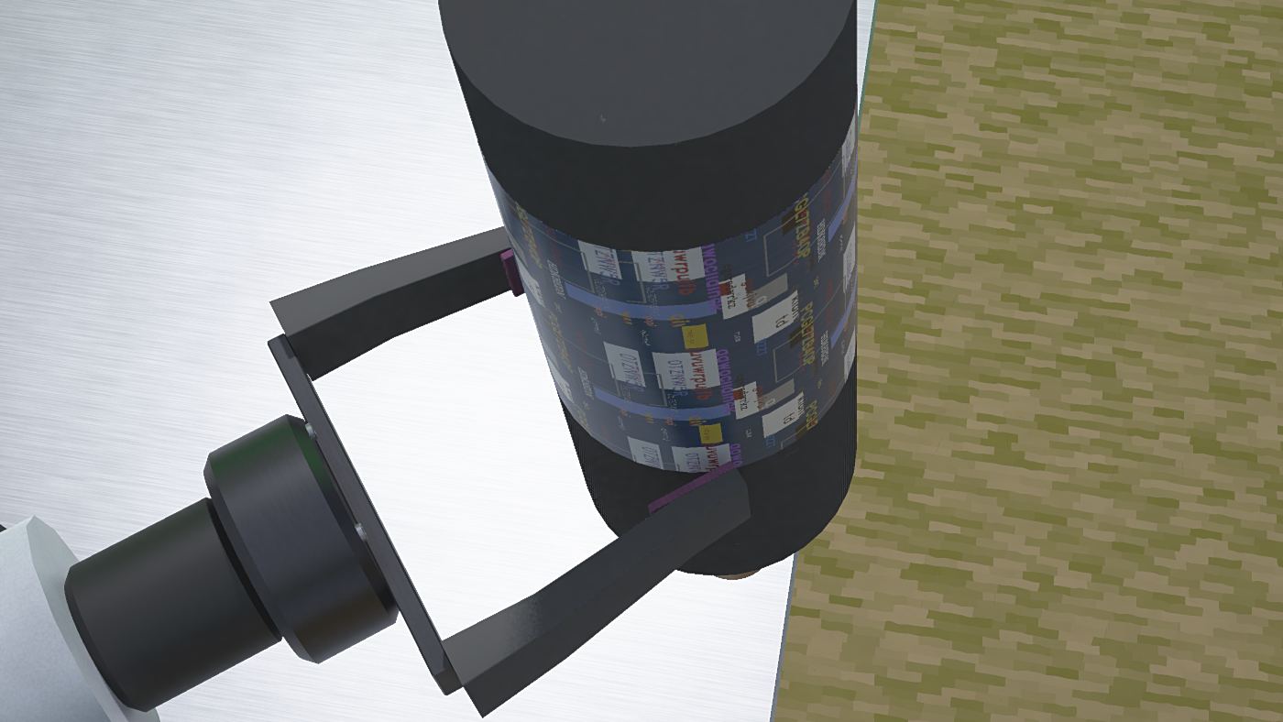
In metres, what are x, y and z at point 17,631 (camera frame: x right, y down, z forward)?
(-0.155, 0.067, 0.454)

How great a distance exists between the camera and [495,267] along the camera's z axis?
0.530m

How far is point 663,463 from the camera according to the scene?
1.623 ft

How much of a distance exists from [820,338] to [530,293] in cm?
7.4

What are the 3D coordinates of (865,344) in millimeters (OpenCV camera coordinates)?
(231, -17, 1882)

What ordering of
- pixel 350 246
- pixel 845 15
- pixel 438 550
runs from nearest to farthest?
pixel 845 15 → pixel 438 550 → pixel 350 246

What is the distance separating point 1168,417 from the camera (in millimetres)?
1837

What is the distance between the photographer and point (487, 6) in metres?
0.382

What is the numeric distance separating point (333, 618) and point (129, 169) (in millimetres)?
518

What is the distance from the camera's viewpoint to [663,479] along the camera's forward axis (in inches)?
19.90

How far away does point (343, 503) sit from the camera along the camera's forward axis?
47.7 cm

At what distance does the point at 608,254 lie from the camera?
1.314 feet

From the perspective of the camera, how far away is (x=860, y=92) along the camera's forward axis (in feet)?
3.149

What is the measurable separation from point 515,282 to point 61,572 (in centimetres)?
15.0

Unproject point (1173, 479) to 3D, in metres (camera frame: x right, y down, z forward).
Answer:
(0.524, 0.117, 1.800)

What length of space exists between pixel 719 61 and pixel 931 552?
1436 millimetres

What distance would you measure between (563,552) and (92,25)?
1.336ft

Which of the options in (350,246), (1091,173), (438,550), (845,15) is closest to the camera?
(845,15)

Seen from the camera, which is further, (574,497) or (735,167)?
(574,497)

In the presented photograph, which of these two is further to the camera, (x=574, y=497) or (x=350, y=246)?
(x=350, y=246)

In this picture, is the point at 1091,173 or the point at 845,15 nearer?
the point at 845,15

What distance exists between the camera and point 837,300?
458mm

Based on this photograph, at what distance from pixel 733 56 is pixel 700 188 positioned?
0.091 ft
